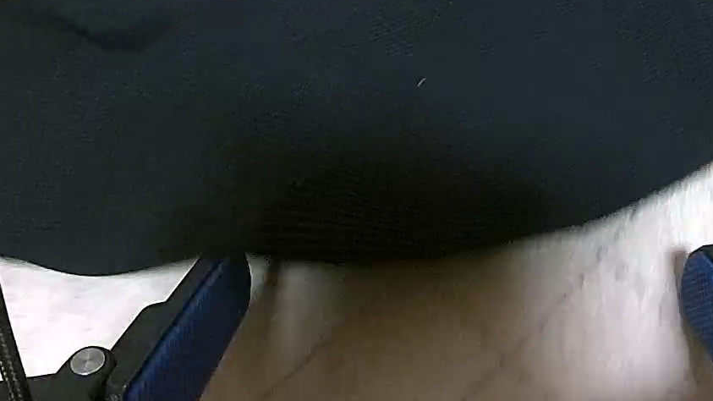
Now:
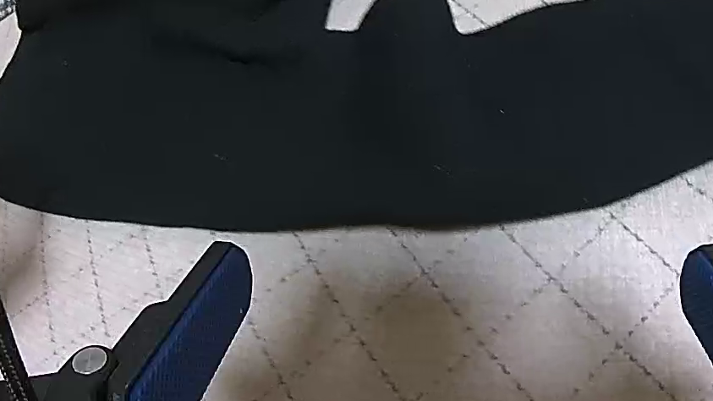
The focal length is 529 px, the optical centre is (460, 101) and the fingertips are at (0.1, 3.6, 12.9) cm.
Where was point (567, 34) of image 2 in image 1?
out of view
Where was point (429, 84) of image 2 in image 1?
[324, 53]
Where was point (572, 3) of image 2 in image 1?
out of view
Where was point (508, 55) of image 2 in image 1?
[444, 2]
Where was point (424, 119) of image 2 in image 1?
[316, 105]
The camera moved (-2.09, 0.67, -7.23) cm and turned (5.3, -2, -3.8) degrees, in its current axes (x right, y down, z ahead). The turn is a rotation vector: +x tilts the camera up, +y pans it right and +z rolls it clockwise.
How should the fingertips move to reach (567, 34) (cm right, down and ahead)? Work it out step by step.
Same point in image 1: out of view, so can't triangulate
Estimated depth ≈ 24.2 cm
Right of the camera ≈ 5.0 cm
Down from the camera ≈ -3.2 cm
Offset = (right, down, depth) - fingertips = (5.0, -3.2, 24.2) - (0.1, 3.6, 12.9) = (4.9, -6.8, 11.3) cm
Would the fingertips close on that exact spot? no
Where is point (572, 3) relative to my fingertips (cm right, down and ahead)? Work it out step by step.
Same point in image 1: out of view, so can't triangulate
Estimated depth ≈ 25.8 cm
Right of the camera ≈ 5.6 cm
Down from the camera ≈ -4.9 cm
Offset = (right, down, depth) - fingertips = (5.6, -4.9, 25.8) - (0.1, 3.6, 12.9) = (5.5, -8.5, 12.9) cm
Would the fingertips close on that exact spot? no
